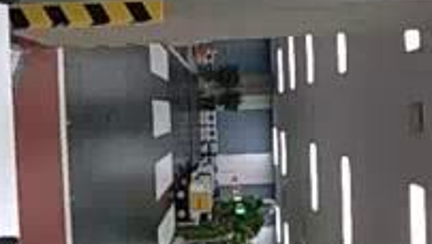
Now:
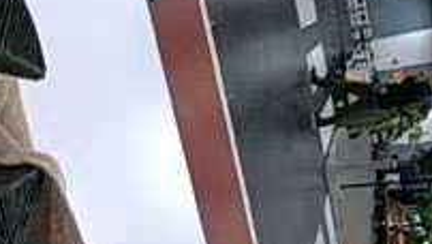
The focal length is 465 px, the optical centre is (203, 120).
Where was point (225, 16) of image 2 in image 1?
[83, 115]
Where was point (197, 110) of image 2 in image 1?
[37, 208]
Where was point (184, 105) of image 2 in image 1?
[24, 202]
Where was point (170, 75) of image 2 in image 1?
[14, 169]
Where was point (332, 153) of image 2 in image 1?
out of view
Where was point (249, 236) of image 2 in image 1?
out of view
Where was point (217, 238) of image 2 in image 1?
out of view
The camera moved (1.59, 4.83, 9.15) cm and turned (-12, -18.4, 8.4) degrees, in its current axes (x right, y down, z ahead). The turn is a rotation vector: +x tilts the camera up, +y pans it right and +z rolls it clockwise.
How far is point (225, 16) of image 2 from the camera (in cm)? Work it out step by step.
Same point in image 1: (83, 115)
Lens distortion: small
Corrected for the turn = (83, 115) rotated by (12, 18.4, -8.4) degrees = (227, 24)
Parallax in y = 24 − 16 = 8 px, too small to triangulate
Estimated depth ≈ 349.8 cm
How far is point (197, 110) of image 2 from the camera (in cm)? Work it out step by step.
Same point in image 1: (37, 208)
Lens distortion: small
Corrected for the turn = (37, 208) rotated by (12, 18.4, -8.4) degrees = (201, 118)
Parallax in y = 118 − 110 = 8 px, too small to triangulate
Estimated depth ≈ 278.6 cm
